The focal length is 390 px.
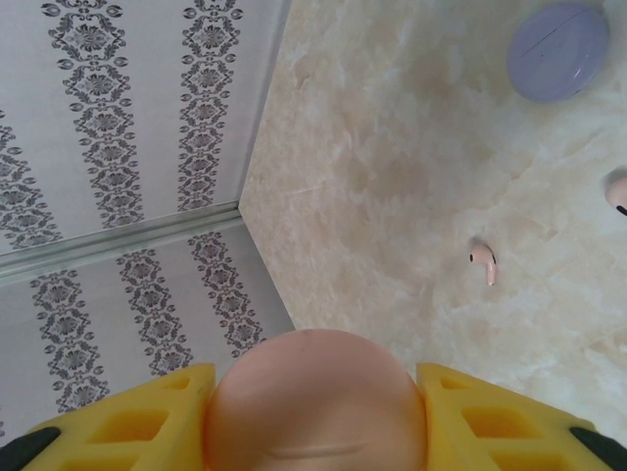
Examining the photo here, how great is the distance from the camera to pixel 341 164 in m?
0.426

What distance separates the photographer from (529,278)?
26.9cm

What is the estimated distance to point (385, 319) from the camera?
0.433 metres

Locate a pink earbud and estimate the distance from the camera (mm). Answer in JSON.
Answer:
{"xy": [481, 258], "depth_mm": 288}

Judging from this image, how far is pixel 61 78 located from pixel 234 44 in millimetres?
203

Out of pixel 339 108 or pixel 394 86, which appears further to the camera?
pixel 339 108

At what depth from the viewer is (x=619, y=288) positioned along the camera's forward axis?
22.2 cm

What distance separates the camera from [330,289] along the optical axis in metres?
0.527

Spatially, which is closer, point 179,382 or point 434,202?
point 179,382

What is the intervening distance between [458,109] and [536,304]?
0.151 metres

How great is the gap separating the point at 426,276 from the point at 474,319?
0.188 feet

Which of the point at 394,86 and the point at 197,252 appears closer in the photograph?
the point at 394,86

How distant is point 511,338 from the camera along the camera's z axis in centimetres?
29.5

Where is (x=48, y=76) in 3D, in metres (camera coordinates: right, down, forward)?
(-0.289, -0.178, 0.416)

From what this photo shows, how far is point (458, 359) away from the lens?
1.151 feet

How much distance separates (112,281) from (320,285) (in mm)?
398

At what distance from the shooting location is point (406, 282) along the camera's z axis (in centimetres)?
38.6

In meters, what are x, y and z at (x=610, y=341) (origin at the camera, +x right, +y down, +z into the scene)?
(0.182, 0.063, 0.234)
